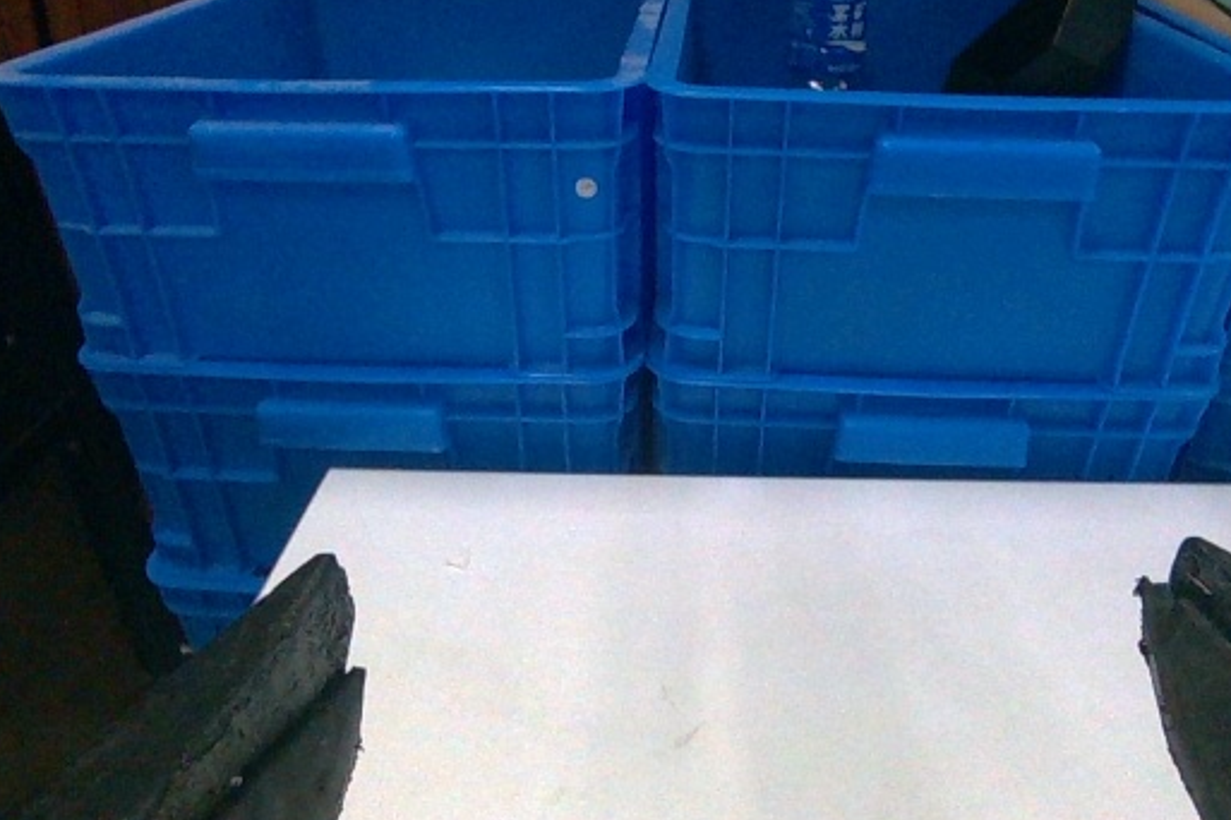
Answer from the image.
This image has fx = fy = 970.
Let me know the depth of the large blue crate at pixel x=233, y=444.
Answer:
The large blue crate at pixel x=233, y=444 appears at a camera distance of 55.2 cm.
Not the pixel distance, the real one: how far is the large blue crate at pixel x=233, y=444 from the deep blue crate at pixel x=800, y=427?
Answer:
Measured point to point, the large blue crate at pixel x=233, y=444 and the deep blue crate at pixel x=800, y=427 are 32.1 cm apart.
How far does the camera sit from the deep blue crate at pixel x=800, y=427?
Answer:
The estimated depth of the deep blue crate at pixel x=800, y=427 from the camera is 53.9 cm.
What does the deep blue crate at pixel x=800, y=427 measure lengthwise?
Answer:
At its longest, the deep blue crate at pixel x=800, y=427 measures roughly 29.6 cm.
